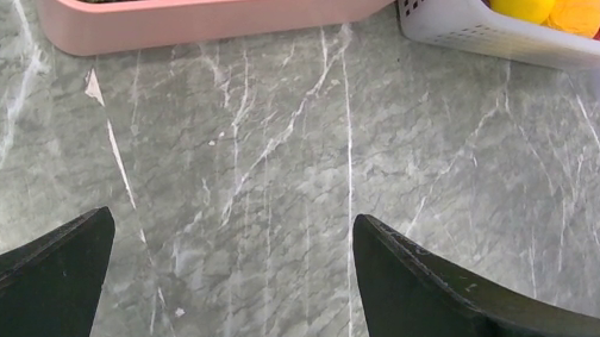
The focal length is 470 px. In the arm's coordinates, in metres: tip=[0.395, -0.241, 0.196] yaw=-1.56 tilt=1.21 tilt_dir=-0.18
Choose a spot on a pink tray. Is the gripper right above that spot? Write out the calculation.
Pink tray: at (197, 2)
Spot straight below the gripper: (122, 261)
Error right in the image ≈ 0.010 m
Error up in the image ≈ 0.136 m
Image right, in the arm's axes = (cos(yaw), sin(yaw)) = (cos(-1.56), sin(-1.56)) = (0.011, -1.000)
Image up, in the arm's axes = (-sin(yaw), cos(yaw)) = (1.000, 0.011)
Move = error right * image right + error up * image up = 0.010 * (0.011, -1.000) + 0.136 * (1.000, 0.011) = (0.136, -0.009) m
Goal = tip + move = (0.395, -0.241) + (0.136, -0.009) = (0.531, -0.250) m
Distance to move = sqrt(0.136^2 + (-0.009)^2) = 0.136 m
Lined up (within 0.02 m)? 0.136 >= 0.02, so no
